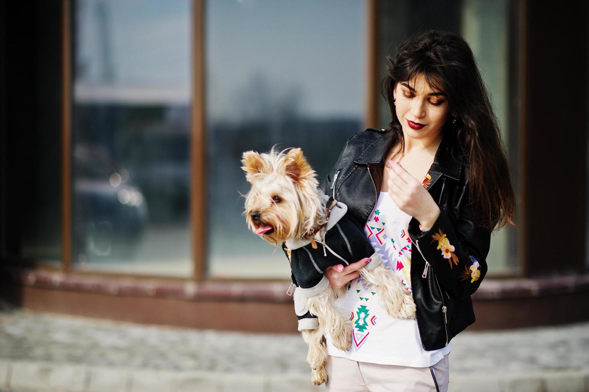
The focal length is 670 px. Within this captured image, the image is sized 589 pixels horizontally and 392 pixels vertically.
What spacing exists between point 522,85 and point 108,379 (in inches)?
189

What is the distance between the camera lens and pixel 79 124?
7.49 m

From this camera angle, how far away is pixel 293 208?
212 centimetres

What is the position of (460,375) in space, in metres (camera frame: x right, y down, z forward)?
(1.24, 1.34, 5.02)

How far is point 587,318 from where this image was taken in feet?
23.2

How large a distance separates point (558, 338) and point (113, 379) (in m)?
4.04

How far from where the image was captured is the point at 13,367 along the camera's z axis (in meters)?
5.36

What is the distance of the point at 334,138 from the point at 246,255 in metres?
1.50

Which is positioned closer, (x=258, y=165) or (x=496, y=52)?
(x=258, y=165)

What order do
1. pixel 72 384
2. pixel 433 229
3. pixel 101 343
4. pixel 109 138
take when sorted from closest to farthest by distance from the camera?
pixel 433 229
pixel 72 384
pixel 101 343
pixel 109 138

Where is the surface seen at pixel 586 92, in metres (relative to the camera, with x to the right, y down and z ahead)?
(3.08, -1.09, 7.11)

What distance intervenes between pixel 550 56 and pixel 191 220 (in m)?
4.07

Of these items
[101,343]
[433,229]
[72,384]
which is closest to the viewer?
[433,229]

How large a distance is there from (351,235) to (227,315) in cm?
459

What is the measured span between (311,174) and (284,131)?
15.7 feet

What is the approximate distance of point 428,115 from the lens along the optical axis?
219 centimetres

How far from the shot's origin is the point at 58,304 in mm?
7328

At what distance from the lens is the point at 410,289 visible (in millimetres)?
2270

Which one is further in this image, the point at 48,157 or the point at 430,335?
the point at 48,157

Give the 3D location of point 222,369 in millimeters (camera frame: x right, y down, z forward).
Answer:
(-563, 1366, 5301)

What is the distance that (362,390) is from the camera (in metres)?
2.30

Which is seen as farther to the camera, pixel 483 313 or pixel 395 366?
pixel 483 313

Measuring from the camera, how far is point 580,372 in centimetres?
508
